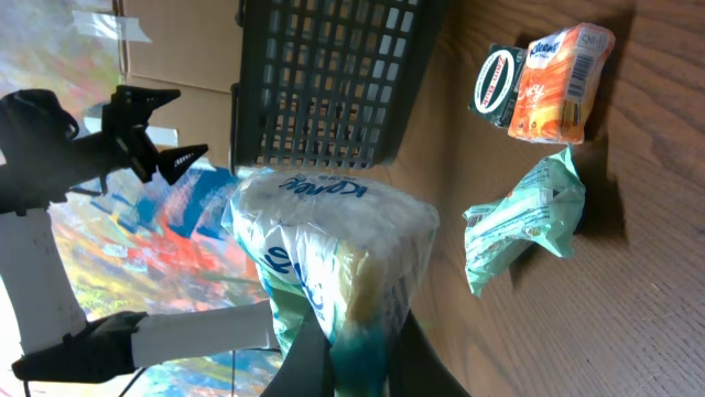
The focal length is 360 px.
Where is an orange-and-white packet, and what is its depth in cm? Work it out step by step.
Pixel: (566, 58)
Edges: (546, 142), (576, 26)
Apparent size = sqrt((576 - 546)**2 + (142 - 26)**2) = 120 px
Physical size ~ 7.4 cm
Depth = focal length * physical size / apparent size = 360 * 7.4 / 120 = 22.2 cm
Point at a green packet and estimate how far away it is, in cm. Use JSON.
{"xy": [534, 216], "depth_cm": 22.5}
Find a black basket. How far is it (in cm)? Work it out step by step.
Pixel: (336, 53)
Edges: (234, 86), (418, 86)
Apparent size = 418 - 234 = 184 px
Physical size ~ 27.9 cm
Depth = focal length * physical size / apparent size = 360 * 27.9 / 184 = 54.6 cm
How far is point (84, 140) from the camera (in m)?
0.461
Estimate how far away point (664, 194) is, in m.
0.185
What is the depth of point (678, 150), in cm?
18.2
